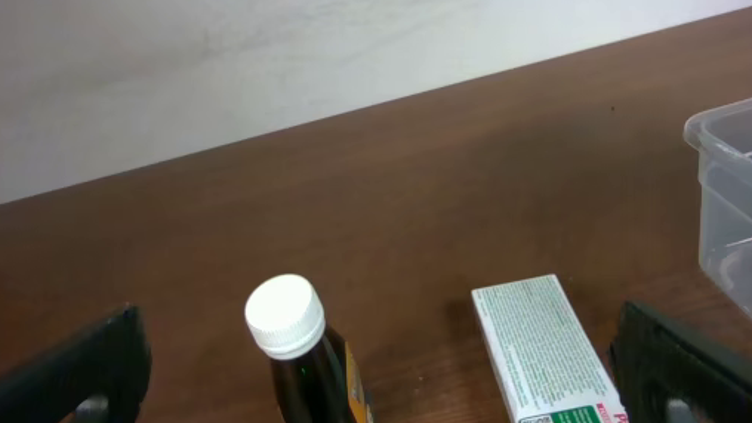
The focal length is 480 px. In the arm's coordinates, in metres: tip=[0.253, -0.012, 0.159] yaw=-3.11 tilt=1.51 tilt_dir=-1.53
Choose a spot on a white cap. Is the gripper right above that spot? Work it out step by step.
White cap: pixel (283, 306)
Where the gripper would land: below the image
Error right in the image ≈ -0.048 m
Error up in the image ≈ 0.059 m
Image right, in the arm's axes = (cos(yaw), sin(yaw)) = (cos(-3.11), sin(-3.11)) = (-1.000, -0.032)
Image up, in the arm's axes = (-sin(yaw), cos(yaw)) = (0.032, -1.000)
Move = error right * image right + error up * image up = -0.048 * (-1.000, -0.032) + 0.059 * (0.032, -1.000) = (0.050, -0.057) m
Target = tip + move = (0.253, -0.012) + (0.050, -0.057) = (0.303, -0.069) m
Distance to move = sqrt(0.050^2 + (-0.057)^2) = 0.076 m
Lined up (within 0.02 m)? 0.076 >= 0.02, so no
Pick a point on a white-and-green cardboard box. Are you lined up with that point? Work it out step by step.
White-and-green cardboard box: pixel (555, 385)
Where the gripper would land: below the image
Error right in the image ≈ 0.051 m
Error up in the image ≈ 0.079 m
Image right, in the arm's axes = (cos(yaw), sin(yaw)) = (cos(-3.11), sin(-3.11)) = (-1.000, -0.032)
Image up, in the arm's axes = (-sin(yaw), cos(yaw)) = (0.032, -1.000)
Move = error right * image right + error up * image up = 0.051 * (-1.000, -0.032) + 0.079 * (0.032, -1.000) = (-0.048, -0.081) m
Target = tip + move = (0.253, -0.012) + (-0.048, -0.081) = (0.205, -0.093) m
Distance to move = sqrt((-0.048)^2 + (-0.081)^2) = 0.094 m
Lined up (within 0.02 m)? 0.094 >= 0.02, so no
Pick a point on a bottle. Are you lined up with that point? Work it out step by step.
Bottle: pixel (316, 377)
Where the gripper would land: below the image
Error right in the image ≈ -0.045 m
Error up in the image ≈ 0.052 m
Image right, in the arm's axes = (cos(yaw), sin(yaw)) = (cos(-3.11), sin(-3.11)) = (-1.000, -0.032)
Image up, in the arm's axes = (-sin(yaw), cos(yaw)) = (0.032, -1.000)
Move = error right * image right + error up * image up = -0.045 * (-1.000, -0.032) + 0.052 * (0.032, -1.000) = (0.047, -0.051) m
Target = tip + move = (0.253, -0.012) + (0.047, -0.051) = (0.300, -0.063) m
Distance to move = sqrt(0.047^2 + (-0.051)^2) = 0.069 m
Lined up (within 0.02 m)? 0.069 >= 0.02, so no
